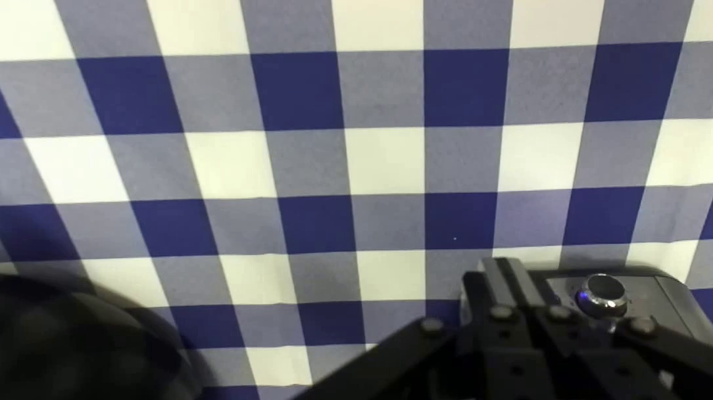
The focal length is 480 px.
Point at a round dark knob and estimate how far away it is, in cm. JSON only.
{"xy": [601, 296], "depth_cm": 25.9}
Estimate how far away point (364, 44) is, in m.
0.246
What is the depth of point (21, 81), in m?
0.252
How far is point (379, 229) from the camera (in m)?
0.305
